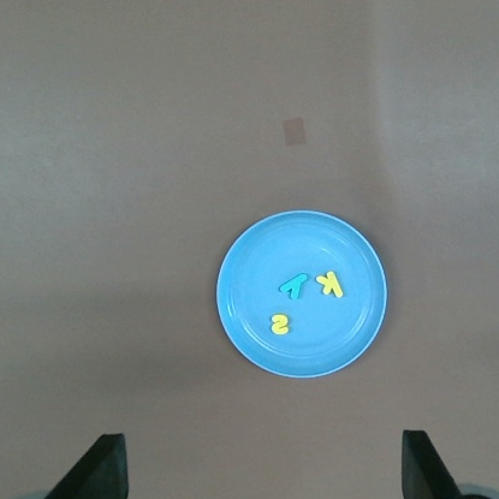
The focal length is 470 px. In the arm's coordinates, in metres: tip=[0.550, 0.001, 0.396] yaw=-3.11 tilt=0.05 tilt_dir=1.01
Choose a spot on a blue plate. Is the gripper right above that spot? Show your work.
Blue plate: at (301, 280)
Spot straight below the gripper: (296, 273)
Gap right in the picture ≈ 0.005 m
Gap up in the picture ≈ -0.007 m
Picture right, in the arm's axes = (cos(yaw), sin(yaw)) = (cos(-3.11), sin(-3.11)) = (-1.000, -0.032)
Picture up, in the arm's axes = (-sin(yaw), cos(yaw)) = (0.032, -1.000)
Move = gap right × picture right + gap up × picture up = 0.005 × (-1.000, -0.032) + (-0.007) × (0.032, -1.000) = (-0.005, 0.007) m
Target = tip + move = (0.550, 0.001) + (-0.005, 0.007) = (0.545, 0.008) m
Length of the move = √((-0.005)² + 0.007²) = 0.009 m
Lined up (within 0.02 m)? 0.009 < 0.02, so yes
